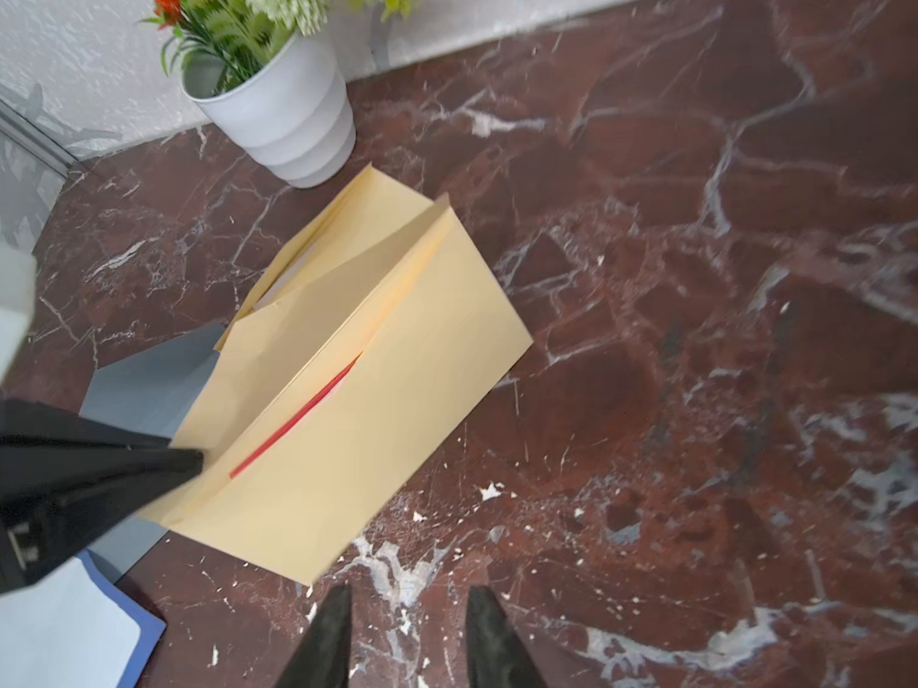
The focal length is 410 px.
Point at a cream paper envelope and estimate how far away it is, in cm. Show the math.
Location: (392, 311)
Edge pixels: (188, 535), (466, 232)
Span in pixels = sqrt((466 - 188)^2 + (535 - 232)^2) = 411 px
Physical span: about 21.1 cm
Distance = focal length * physical span / span in pixels = 410 * 21.1 / 411 = 21.0 cm
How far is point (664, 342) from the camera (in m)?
0.253
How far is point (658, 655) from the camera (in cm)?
20.6
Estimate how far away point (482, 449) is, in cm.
27.2
